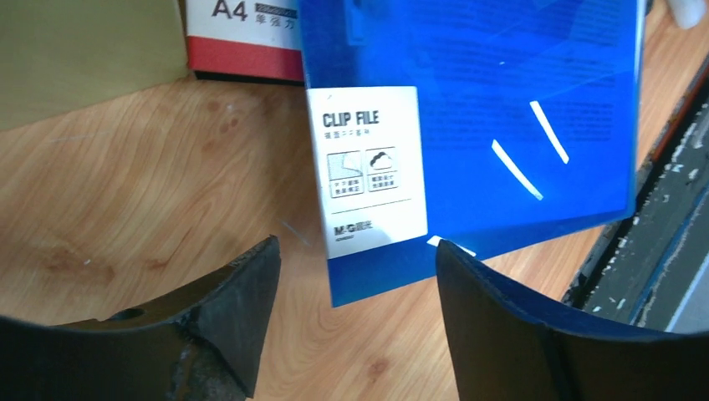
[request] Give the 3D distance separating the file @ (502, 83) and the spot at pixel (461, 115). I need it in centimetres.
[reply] 3.4 centimeters
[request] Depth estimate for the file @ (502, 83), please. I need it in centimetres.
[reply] 19.7 centimeters
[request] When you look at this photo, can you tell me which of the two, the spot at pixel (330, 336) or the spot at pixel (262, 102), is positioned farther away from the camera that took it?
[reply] The spot at pixel (330, 336)
